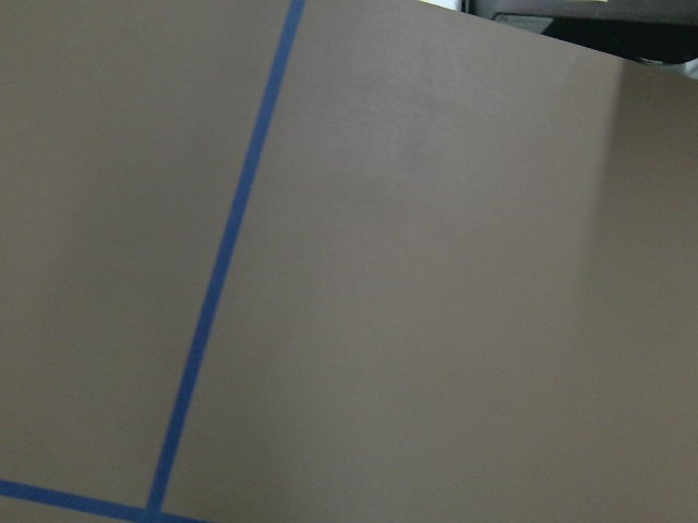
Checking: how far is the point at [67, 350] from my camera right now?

13.2 inches

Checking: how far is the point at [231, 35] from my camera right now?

14.2 inches

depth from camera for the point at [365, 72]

14.5 inches

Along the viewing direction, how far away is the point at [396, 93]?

14.5 inches

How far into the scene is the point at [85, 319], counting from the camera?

13.3 inches

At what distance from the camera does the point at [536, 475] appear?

14.1 inches

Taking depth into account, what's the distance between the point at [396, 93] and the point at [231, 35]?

4.9 inches

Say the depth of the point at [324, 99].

14.3 inches

